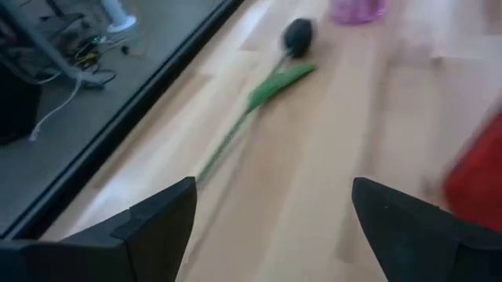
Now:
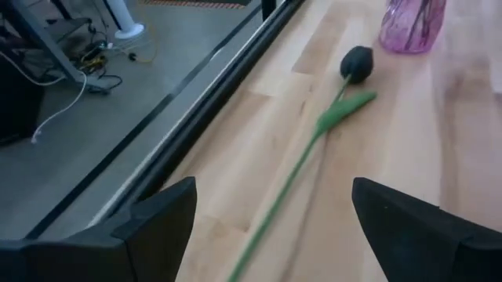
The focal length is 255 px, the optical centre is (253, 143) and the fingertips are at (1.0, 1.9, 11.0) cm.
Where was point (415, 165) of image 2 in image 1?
[341, 134]
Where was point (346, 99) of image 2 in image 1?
[284, 72]
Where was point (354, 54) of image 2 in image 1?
[293, 27]
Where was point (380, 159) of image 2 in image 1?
[308, 130]
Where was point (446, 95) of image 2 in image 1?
[386, 63]
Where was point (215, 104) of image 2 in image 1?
[156, 87]
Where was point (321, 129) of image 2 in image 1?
[253, 104]
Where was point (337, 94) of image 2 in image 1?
[274, 69]
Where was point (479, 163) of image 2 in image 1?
[404, 127]
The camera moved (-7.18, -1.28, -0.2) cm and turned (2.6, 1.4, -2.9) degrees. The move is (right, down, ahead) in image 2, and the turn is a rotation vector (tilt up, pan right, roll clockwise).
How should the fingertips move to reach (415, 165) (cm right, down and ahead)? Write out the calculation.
Match in image 1: (341, 134)
Lens distortion: small
With the camera's turn undone = (341, 134) rotated by (-2.6, -1.4, 2.9) degrees = (334, 150)
Disparity in x = 334 - 415 = -81 px
Pixels from centre = 334 - 253 = 81 px
Depth = (focal length * move right - pixels from centre * move ahead) / disparity = (255 * (-7.18) - 81 * (-0.2)) / (-81) = (-1830.9 - (-16.2)) / (-81) = -1814.7 / (-81) = 22.4 cm
Right of the camera ≈ 14.4 cm
Down from the camera ≈ 2.0 cm
Offset = (right, down, depth) - fingertips = (14.4, 2.0, 22.4) - (1.0, 1.9, 11.0) = (13.4, 0.1, 11.4) cm
Between the fingers? no
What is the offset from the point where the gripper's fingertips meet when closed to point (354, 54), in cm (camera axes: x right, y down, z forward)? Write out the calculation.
Match in image 1: (293, 27)
Lens distortion: small
With the camera's turn undone = (293, 27) rotated by (-2.6, -1.4, 2.9) degrees = (291, 43)
Disparity in x = 291 - 354 = -63 px
Pixels from centre = 291 - 253 = 38 px
Depth = (focal length * move right - pixels from centre * move ahead) / disparity = (255 * (-7.18) - 38 * (-0.2)) / (-63) = (-1830.9 - (-7.6)) / (-63) = -1823.3 / (-63) = 28.9 cm
Right of the camera ≈ 11.6 cm
Down from the camera ≈ -10.2 cm
Offset = (right, down, depth) - fingertips = (11.6, -10.2, 28.9) - (1.0, 1.9, 11.0) = (10.6, -12.1, 17.9) cm
Between the fingers? no
